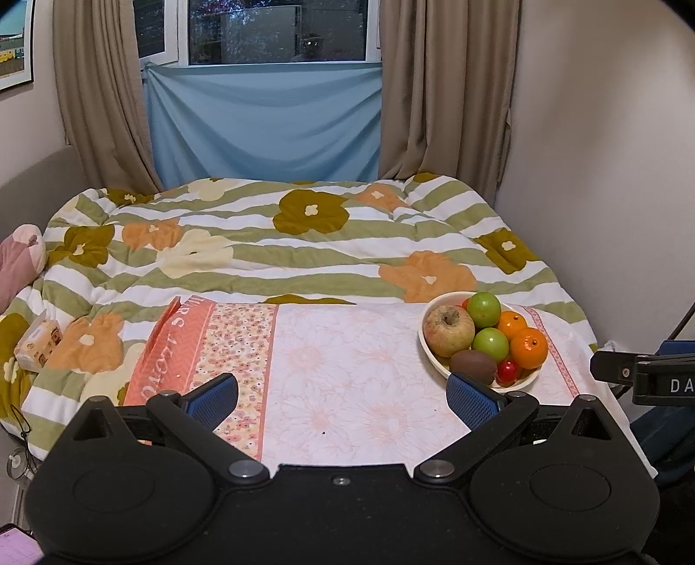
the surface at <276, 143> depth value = 1455 mm.
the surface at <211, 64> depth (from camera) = 1150 mm.
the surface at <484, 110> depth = 1248 mm.
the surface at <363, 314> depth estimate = 527 mm.
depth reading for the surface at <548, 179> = 1093 mm.
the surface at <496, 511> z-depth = 45 mm.
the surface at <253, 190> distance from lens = 1199 mm.
